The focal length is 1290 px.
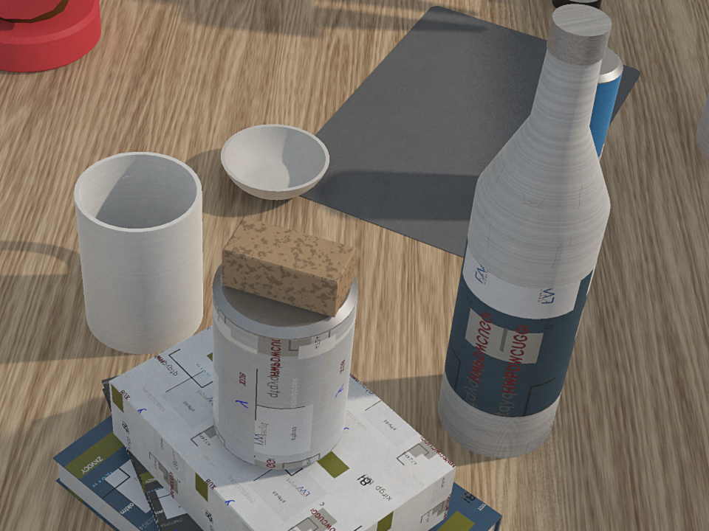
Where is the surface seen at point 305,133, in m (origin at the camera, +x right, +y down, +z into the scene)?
(-0.039, -0.105, 1.015)

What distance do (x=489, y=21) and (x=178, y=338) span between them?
0.501 metres

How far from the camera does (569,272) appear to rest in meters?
0.716

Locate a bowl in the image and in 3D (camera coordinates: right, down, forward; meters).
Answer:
[275, 161], at (-0.063, -0.083, 1.021)

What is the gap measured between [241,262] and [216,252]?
0.318 metres

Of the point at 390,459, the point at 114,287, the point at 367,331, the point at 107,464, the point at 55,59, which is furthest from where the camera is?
the point at 55,59

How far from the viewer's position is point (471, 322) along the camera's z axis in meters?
0.761

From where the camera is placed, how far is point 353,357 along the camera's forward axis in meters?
0.877

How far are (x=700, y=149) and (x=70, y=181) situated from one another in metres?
0.519

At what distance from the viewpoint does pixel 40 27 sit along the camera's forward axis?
108.3 centimetres

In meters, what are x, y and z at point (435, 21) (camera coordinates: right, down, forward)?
(0.075, -0.228, 1.199)

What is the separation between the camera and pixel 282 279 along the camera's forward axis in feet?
2.061

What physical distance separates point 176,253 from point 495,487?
249 mm

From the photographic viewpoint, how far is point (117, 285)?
2.702 ft

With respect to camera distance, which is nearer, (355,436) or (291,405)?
(291,405)

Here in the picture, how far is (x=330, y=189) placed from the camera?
1007mm

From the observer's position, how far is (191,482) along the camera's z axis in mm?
708

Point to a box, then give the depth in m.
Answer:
(249, 497), 0.686 m

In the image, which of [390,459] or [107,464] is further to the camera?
[107,464]
